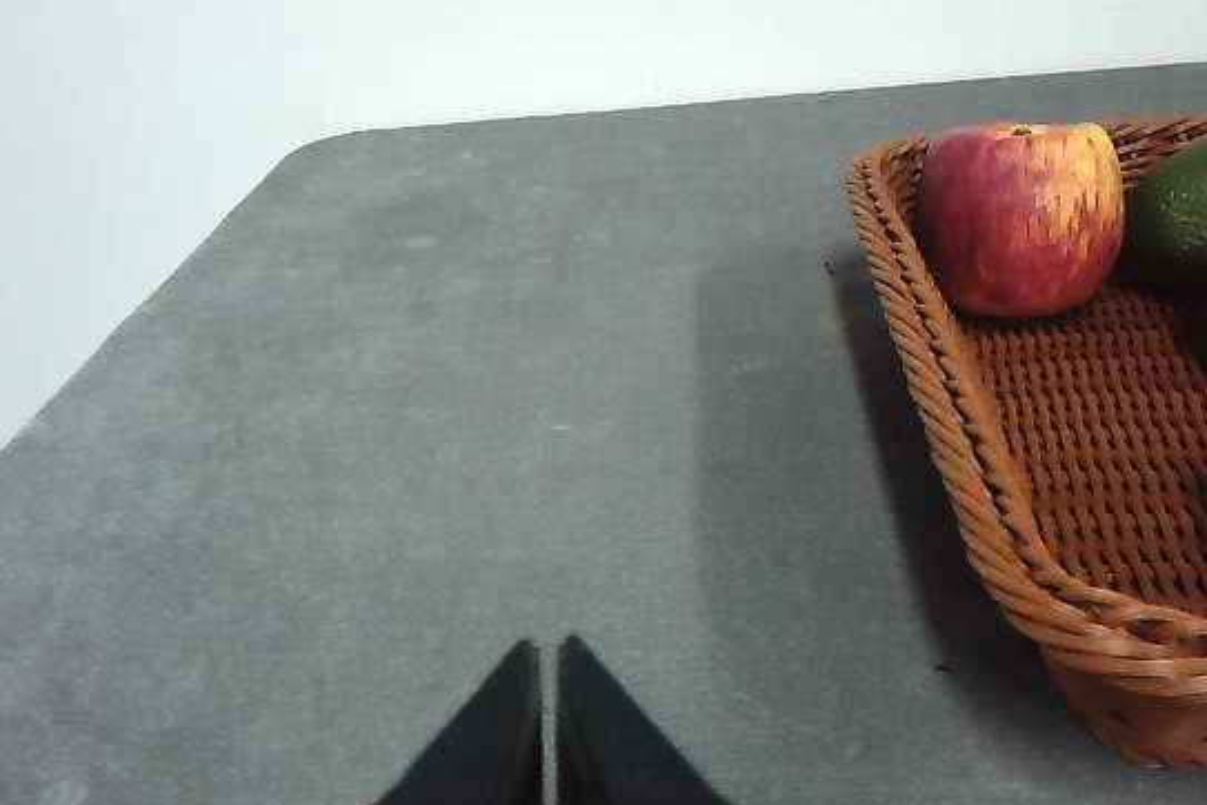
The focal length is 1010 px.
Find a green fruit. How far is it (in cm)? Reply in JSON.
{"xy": [1188, 203], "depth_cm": 35.5}
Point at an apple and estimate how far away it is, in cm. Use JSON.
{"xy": [1019, 201], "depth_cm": 34.4}
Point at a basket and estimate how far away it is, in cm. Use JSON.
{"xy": [1079, 430], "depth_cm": 32.1}
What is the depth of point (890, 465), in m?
0.334
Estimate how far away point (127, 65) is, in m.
0.730
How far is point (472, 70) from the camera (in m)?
0.696
